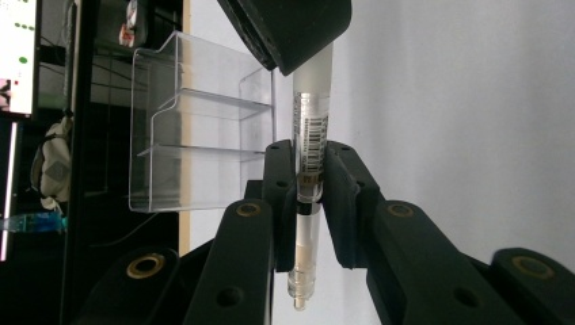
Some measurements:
Say the depth of point <219, 110>. Answer in cm. Roughly is fine. Tell me briefly.
Answer:
From the lens, point <219, 110> is about 22 cm away.
Can you tell how far point <404, 304> is from the camera (cm)? Roughly is fine. Tell me briefly.
Answer:
The camera is separated from point <404, 304> by 5 cm.
Measure how far point <219, 110> and point <318, 92> are from each other. Answer in cm. Roughly is fine. Tell me briefly.
Answer:
distance from point <219, 110> to point <318, 92> is roughly 15 cm
How much further from the lens than point <318, 92> is point <463, 163> (cm)? Roughly is fine. Tell me briefly.
Answer:
Relative to point <318, 92>, point <463, 163> is further back by 5 cm.
Depth-wise, point <473, 83> or point <229, 111>: which comes first? Tell me briefly.
Answer:
Between point <473, 83> and point <229, 111>, the one closer to the camera is point <473, 83>.
depth of point <147, 229>
Answer in cm. Roughly is fine. Tell me briefly.
Answer:
Point <147, 229> lies at roughly 152 cm from the camera.
Checking: how far is point <147, 229> from point <229, 111> (cm)? Roughly is fine. Tell me briefly.
Answer:
The vector from point <147, 229> to point <229, 111> has a length of 151 cm.
